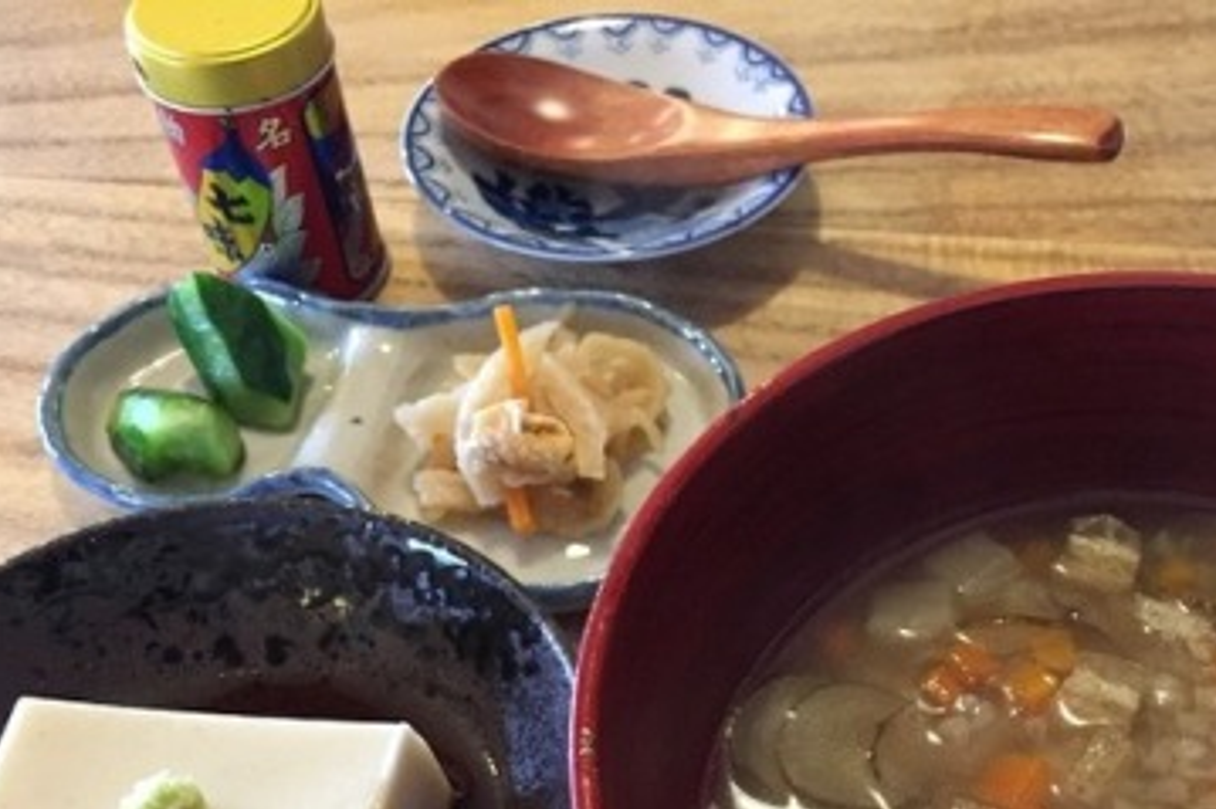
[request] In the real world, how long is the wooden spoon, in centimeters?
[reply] 15.0 centimetres
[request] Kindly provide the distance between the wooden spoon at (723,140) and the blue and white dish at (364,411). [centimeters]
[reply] 10.1 centimetres
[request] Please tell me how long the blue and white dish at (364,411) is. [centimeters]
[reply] 14.0 centimetres
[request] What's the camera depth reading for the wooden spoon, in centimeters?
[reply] 58.1 centimetres
